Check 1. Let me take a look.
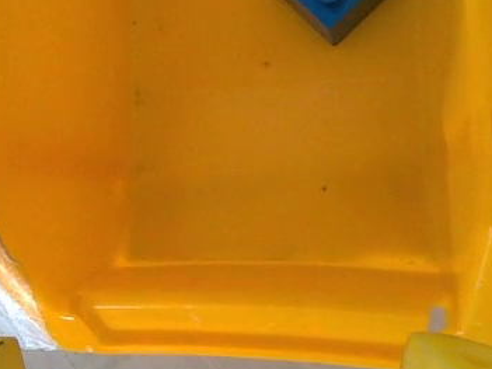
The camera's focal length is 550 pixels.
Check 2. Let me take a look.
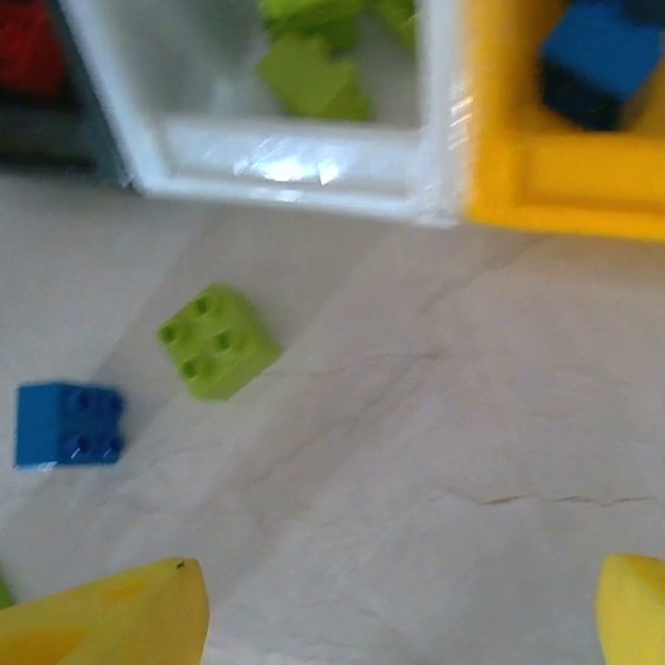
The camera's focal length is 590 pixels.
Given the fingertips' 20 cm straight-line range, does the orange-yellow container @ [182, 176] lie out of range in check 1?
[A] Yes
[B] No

B

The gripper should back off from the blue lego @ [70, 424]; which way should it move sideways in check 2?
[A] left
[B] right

B

